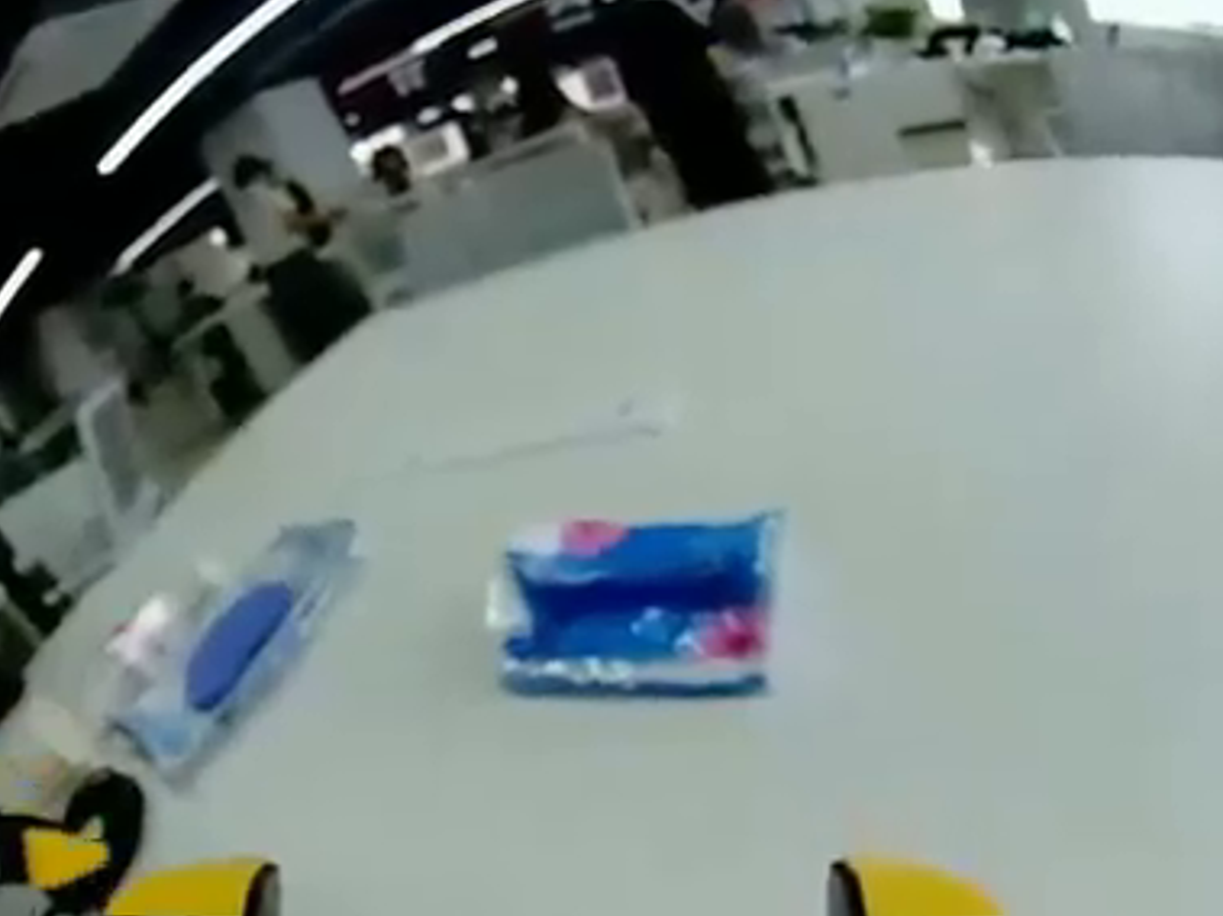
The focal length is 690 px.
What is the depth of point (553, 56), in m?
2.602
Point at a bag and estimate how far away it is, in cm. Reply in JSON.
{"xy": [233, 637], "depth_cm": 45.3}
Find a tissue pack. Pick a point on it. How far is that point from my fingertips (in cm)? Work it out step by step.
Where the fingertips would meet: pixel (595, 840), depth ~ 12.8 cm
Tissue pack: pixel (637, 601), depth ~ 31.0 cm
Ahead = object depth - fingertip depth = 31.0 - 12.8 = 18.2 cm
Right of the fingertips ~ 3.4 cm
Down from the fingertips ~ -3.7 cm
Distance = sqrt(ahead**2 + right**2 + down**2) = sqrt(18.2**2 + 3.4**2 + (-3.7)**2) = 18.9 cm
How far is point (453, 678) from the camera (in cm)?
34.8
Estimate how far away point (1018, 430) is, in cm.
30.2
